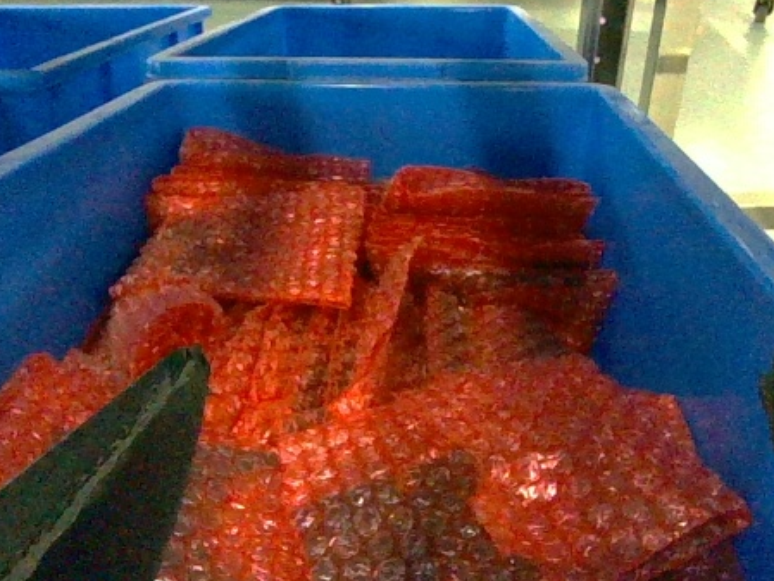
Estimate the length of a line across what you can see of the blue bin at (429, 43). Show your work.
Real size ≈ 35.3 cm
Edges: (181, 43), (564, 43)
Size in the image = 564 - 181 = 383 px
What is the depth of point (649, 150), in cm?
37.1
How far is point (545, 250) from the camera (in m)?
0.428
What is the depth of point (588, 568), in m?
0.212
